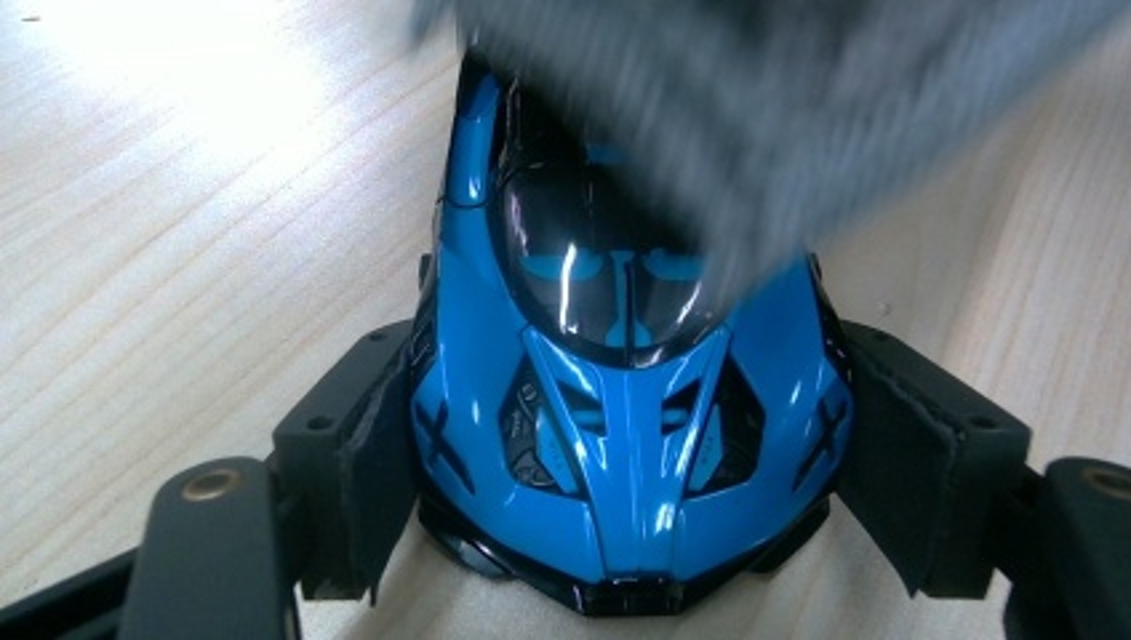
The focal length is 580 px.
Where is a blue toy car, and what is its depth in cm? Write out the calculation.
Position in the image: (630, 412)
Opposite edges: (420, 312), (851, 401)
Size in the image = sqrt((851 - 420)**2 + (401 - 312)**2) = 440 px
True size ~ 6.1 cm
Distance from the camera = focal length * true size / size in the image = 580 * 6.1 / 440 = 8.0 cm
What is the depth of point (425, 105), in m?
0.151
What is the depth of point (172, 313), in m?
0.118
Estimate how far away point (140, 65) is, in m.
0.158
